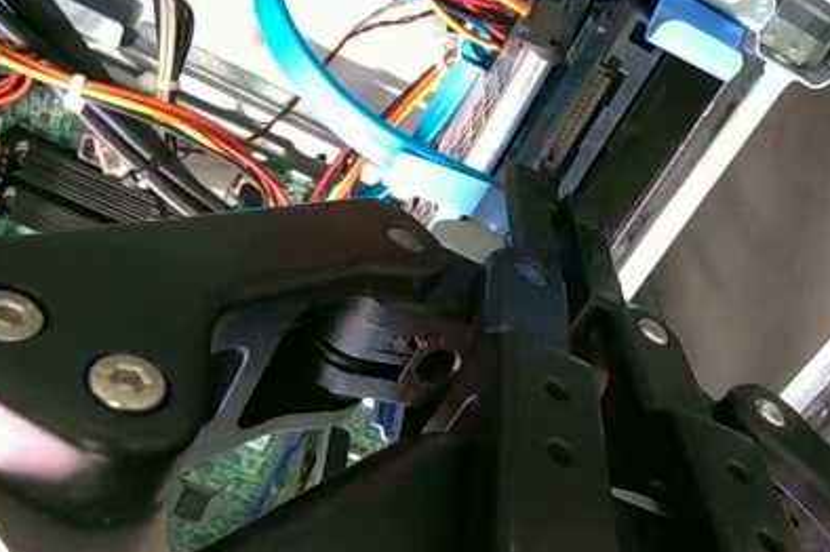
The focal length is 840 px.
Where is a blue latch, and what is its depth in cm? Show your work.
Location: (702, 11)
Edge pixels: (654, 9), (742, 54)
Size in the image = √((742 − 654)² + (54 − 9)²) = 99 px
Physical size ≈ 1.7 cm
Depth = focal length × physical size / size in the image = 840 × 1.7 / 99 = 14.4 cm
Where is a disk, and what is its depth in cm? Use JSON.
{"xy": [584, 102], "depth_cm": 15.7}
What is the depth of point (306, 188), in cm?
32.6
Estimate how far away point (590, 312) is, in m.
0.126
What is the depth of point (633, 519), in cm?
9.0
